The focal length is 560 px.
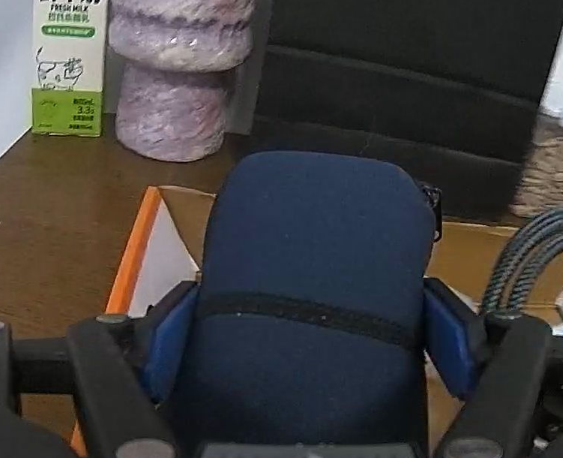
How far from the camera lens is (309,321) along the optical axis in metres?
0.130

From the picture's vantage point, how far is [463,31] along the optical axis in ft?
1.444

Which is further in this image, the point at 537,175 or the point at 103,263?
the point at 537,175

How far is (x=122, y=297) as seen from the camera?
256 millimetres

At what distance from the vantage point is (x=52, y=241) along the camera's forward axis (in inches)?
15.63

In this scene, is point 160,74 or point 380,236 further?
point 160,74

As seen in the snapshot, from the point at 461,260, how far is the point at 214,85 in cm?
27.1

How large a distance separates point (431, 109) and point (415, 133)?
0.086ft

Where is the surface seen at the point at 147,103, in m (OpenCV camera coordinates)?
(-0.124, -0.112, 0.496)

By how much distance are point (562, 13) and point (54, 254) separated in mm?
456

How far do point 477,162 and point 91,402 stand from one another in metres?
0.481

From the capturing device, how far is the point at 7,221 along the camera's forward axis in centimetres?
40.4

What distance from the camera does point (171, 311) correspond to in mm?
126

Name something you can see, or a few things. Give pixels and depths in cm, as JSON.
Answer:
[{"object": "milk carton", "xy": [70, 19], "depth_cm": 46.7}, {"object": "black paper bag", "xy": [429, 11], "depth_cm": 43.5}, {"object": "orange cardboard box", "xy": [137, 244], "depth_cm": 29.1}, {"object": "navy blue zip pouch", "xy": [313, 251], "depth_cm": 13.8}]

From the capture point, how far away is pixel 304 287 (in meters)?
0.134

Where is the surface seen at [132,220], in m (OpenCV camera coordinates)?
(-0.119, -0.005, 0.439)

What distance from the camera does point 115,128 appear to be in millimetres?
535
